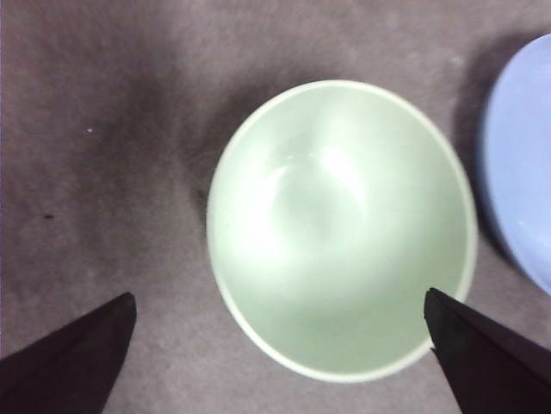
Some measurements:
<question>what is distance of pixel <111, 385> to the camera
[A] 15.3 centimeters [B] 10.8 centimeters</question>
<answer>[B]</answer>
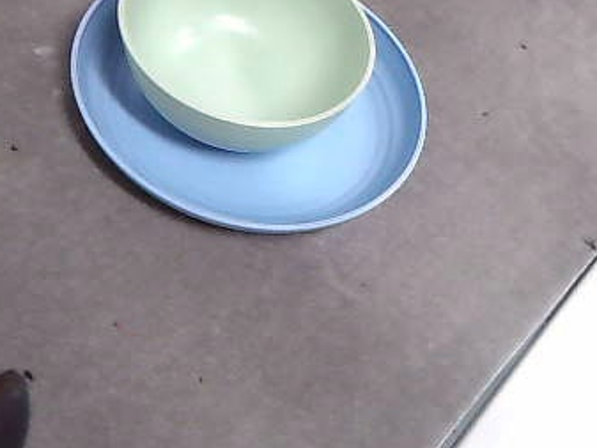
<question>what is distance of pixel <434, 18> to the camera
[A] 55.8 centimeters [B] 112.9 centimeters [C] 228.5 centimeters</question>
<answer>[A]</answer>
